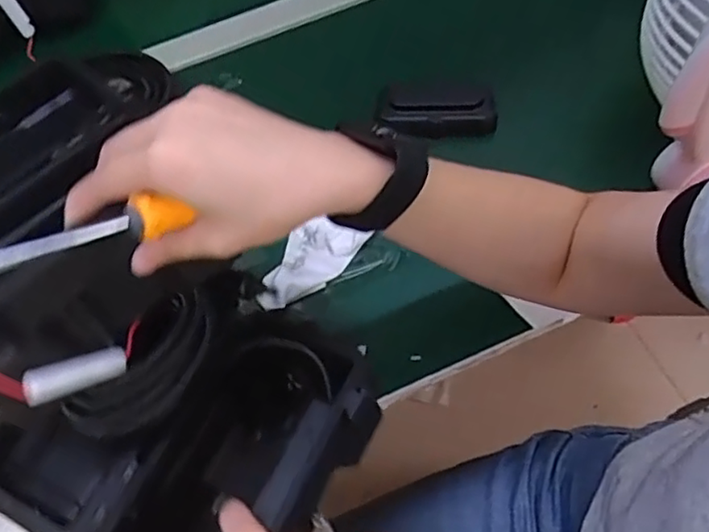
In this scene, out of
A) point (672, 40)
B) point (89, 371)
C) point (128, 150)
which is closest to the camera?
point (128, 150)

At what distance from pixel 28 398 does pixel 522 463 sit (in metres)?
0.435

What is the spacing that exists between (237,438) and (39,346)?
0.497 feet

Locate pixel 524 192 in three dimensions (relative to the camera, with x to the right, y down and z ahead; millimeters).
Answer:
(106, -46, 401)

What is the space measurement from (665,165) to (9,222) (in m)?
0.466

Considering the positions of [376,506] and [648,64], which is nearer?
[648,64]

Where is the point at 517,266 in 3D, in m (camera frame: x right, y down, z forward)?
(0.101, 0.000, 0.395)

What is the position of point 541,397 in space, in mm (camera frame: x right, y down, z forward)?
(338, 238, 1154)

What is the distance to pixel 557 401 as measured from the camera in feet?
3.740

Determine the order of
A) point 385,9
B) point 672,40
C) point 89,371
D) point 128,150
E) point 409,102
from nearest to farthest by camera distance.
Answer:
point 128,150
point 89,371
point 672,40
point 409,102
point 385,9

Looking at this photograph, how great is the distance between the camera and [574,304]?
16.93 inches

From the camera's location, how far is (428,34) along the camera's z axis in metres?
0.707

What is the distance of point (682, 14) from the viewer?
1.448ft

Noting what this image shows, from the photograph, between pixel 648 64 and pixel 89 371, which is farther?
pixel 648 64

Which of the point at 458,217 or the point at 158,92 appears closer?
the point at 458,217

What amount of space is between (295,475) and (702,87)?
35.3cm

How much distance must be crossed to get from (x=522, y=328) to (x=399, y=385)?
10.5 cm

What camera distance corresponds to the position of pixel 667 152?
1.619 feet

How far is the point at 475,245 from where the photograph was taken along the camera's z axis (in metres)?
0.388

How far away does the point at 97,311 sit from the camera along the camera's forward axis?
35.8cm

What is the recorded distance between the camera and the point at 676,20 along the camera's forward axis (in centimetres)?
44.6

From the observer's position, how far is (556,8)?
29.55 inches
